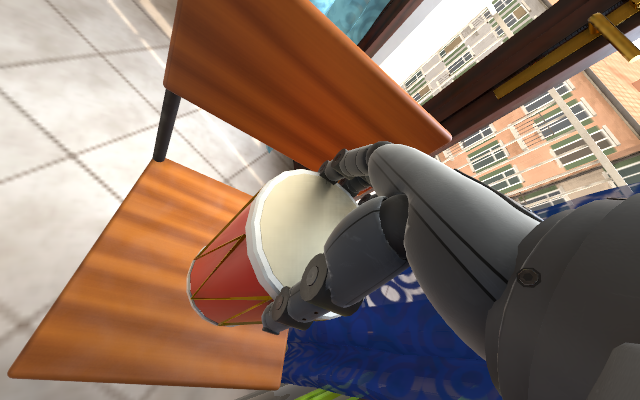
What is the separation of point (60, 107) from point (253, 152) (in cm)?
65.6

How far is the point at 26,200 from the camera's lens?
0.64 meters

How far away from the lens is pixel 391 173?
10.0 cm

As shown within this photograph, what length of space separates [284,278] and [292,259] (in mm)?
13

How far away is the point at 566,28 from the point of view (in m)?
0.47

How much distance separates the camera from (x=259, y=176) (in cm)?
113.6

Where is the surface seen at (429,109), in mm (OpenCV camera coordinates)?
(320, -264, 696)

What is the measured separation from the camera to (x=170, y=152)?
3.047ft

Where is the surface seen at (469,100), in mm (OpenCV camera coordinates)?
(375, -250, 598)

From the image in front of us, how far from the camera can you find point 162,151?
0.43m

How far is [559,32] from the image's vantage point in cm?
47.8

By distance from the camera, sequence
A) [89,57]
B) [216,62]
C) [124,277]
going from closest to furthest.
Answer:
[216,62]
[124,277]
[89,57]

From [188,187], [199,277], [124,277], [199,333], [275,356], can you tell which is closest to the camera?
[199,277]

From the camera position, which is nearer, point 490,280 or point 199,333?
point 490,280

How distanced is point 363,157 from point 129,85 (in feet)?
3.92

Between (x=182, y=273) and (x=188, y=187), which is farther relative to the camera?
(x=188, y=187)

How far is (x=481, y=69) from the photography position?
1.958 feet

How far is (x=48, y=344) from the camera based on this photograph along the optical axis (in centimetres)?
28.8

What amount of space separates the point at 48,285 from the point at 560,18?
1326mm

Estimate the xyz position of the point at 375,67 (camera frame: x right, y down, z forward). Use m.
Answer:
(0.061, -0.146, 0.263)

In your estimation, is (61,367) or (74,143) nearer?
(61,367)

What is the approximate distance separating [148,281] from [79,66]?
0.99 m

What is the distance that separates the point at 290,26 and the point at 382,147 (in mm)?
193
